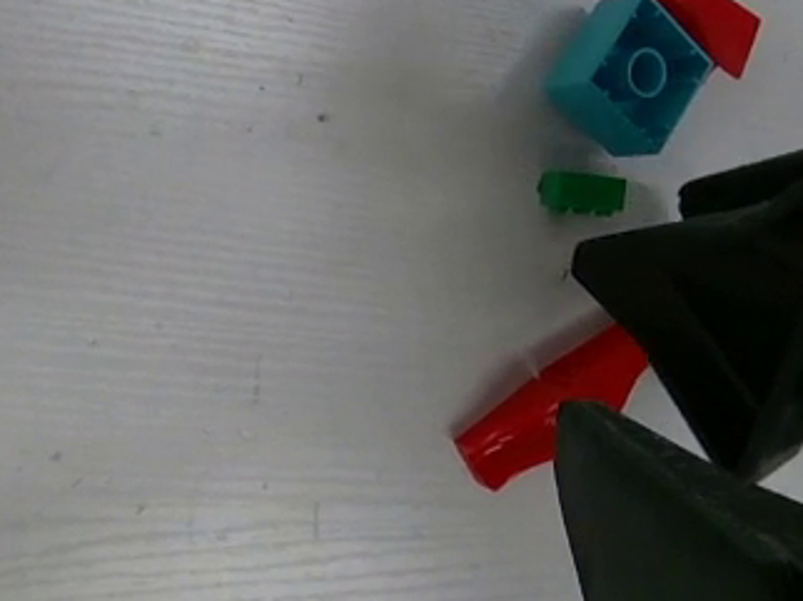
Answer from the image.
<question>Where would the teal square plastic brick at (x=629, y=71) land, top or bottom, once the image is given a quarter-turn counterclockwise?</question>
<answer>top</answer>
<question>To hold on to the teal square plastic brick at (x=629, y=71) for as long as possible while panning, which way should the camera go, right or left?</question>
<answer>right</answer>
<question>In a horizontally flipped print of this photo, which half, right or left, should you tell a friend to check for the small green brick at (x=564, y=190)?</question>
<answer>left</answer>
